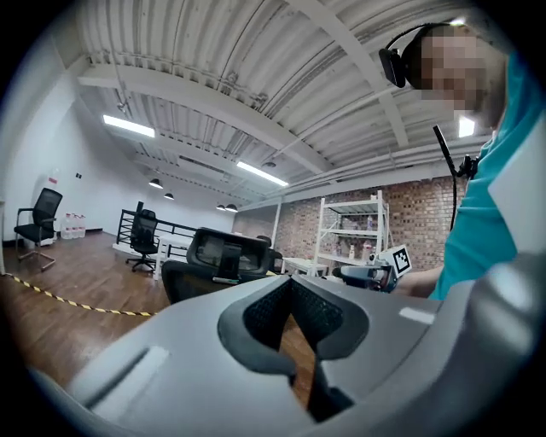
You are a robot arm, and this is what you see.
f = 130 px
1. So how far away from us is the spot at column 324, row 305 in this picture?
Roughly 6 centimeters.
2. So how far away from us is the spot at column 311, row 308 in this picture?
Roughly 7 centimeters.
